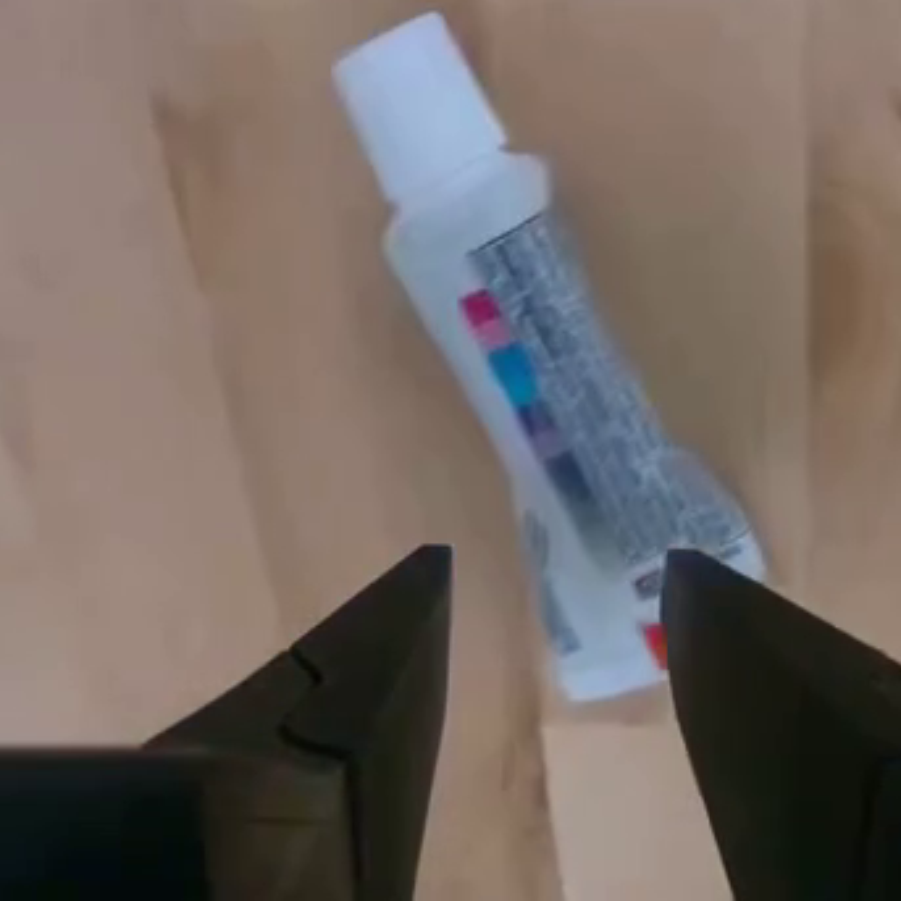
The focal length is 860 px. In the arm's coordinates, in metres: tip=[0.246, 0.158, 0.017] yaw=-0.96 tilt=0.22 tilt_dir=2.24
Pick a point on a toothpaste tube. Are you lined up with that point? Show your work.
Toothpaste tube: at (534, 387)
Where the gripper would land: (587, 529)
Error right in the picture ~ -0.007 m
Error up in the picture ~ 0.021 m
Picture right, in the arm's axes = (cos(yaw), sin(yaw)) = (cos(-0.96), sin(-0.96)) = (0.574, -0.819)
Picture up, in the arm's axes = (-sin(yaw), cos(yaw)) = (0.819, 0.574)
Move = error right * picture right + error up * picture up = -0.007 * (0.574, -0.819) + 0.021 * (0.819, 0.574) = (0.013, 0.018) m
Target = tip + move = (0.246, 0.158) + (0.013, 0.018) = (0.259, 0.176) m
Length of the move = sqrt(0.013**2 + 0.018**2) = 0.022 m
Lined up (within 0.02 m)? 0.022 >= 0.02, so no
